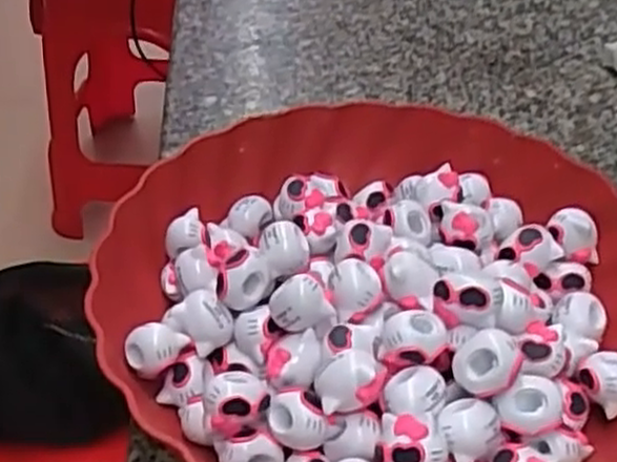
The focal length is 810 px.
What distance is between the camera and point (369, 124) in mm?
450

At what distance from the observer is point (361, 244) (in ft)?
1.159

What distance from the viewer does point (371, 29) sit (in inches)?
25.06

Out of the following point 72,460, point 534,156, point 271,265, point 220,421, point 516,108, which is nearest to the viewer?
point 220,421

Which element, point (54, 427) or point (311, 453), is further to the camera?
point (54, 427)

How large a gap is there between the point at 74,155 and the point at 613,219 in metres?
1.415

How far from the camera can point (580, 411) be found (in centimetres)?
33.3

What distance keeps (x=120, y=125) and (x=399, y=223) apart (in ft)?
5.676

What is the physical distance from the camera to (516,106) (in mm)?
553

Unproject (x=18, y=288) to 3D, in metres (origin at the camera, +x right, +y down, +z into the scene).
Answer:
(-0.241, 0.048, 0.651)

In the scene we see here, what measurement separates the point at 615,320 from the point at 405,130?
0.483ft

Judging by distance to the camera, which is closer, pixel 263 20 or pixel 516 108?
pixel 516 108

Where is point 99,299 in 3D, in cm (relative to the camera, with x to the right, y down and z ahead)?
(-9.1, 3.0, 34.4)

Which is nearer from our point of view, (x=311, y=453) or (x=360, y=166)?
(x=311, y=453)

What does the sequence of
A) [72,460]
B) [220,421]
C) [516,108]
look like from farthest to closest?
[72,460] > [516,108] > [220,421]

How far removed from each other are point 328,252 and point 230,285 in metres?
0.057

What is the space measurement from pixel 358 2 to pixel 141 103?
4.586 feet

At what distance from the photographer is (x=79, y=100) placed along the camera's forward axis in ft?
6.181

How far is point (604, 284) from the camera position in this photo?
392mm

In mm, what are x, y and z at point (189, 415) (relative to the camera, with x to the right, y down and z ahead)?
(-48, 75, 322)

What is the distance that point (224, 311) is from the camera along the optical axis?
344 millimetres

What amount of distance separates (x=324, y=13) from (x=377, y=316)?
0.382 metres

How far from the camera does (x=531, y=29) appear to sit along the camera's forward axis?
63.8cm
